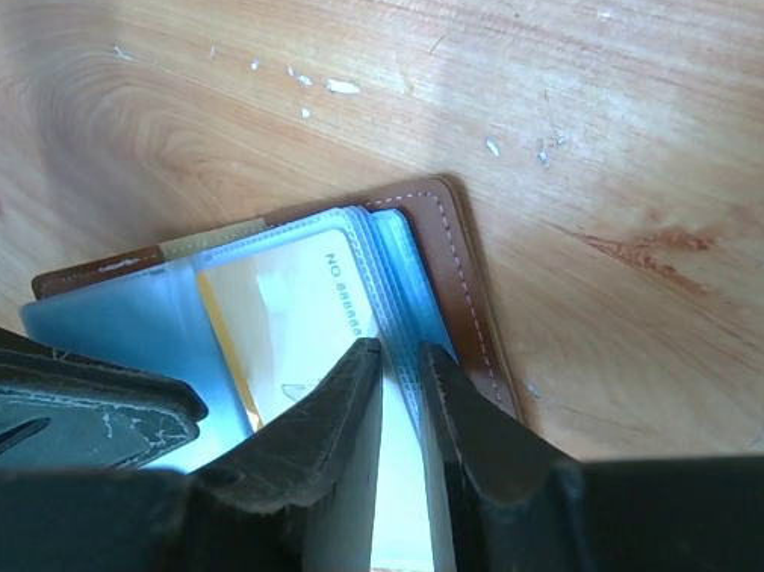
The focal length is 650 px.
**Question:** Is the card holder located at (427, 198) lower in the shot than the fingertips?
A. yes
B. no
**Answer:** B. no

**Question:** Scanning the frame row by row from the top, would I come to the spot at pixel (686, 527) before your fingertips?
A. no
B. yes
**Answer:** A. no

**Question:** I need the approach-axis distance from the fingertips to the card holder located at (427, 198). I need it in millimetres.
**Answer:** 19 mm

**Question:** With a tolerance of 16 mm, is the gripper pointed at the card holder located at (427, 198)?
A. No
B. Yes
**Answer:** A. No

